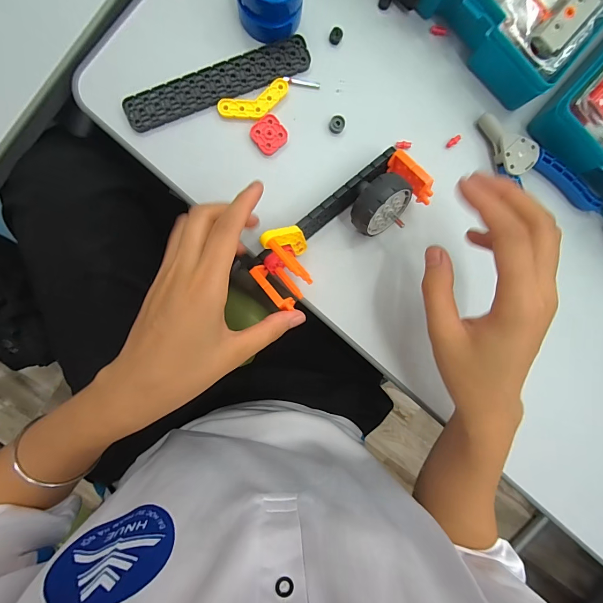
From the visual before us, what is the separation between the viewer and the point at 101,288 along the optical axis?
12.21 inches

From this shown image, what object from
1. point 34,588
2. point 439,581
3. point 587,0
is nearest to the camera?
point 34,588

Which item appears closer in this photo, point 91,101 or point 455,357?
point 455,357

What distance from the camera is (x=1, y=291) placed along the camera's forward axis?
47.7cm

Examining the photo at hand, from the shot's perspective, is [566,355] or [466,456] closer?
[466,456]

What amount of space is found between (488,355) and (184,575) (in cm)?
22.1

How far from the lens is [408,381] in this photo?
0.988ft

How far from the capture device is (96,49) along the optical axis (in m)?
0.259

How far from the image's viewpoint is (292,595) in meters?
0.191

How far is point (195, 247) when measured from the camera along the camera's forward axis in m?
0.214

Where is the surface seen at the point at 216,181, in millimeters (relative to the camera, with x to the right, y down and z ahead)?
(-71, -99, 278)

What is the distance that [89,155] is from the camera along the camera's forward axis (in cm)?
28.5

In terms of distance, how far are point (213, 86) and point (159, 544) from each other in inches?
12.88

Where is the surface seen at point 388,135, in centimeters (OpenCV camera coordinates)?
(7.4, -14.0, 28.4)

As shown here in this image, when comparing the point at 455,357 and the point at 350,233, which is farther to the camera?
the point at 350,233

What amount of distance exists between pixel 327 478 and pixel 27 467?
234 millimetres

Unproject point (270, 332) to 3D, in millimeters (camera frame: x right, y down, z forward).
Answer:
(-23, 23, 241)

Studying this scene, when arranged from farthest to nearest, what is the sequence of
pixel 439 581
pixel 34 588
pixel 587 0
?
pixel 587 0, pixel 439 581, pixel 34 588

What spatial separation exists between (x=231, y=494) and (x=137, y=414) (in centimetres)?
10.2

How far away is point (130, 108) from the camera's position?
10.34 inches

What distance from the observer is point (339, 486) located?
27.9cm

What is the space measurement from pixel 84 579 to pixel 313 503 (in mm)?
148

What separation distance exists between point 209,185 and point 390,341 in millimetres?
206
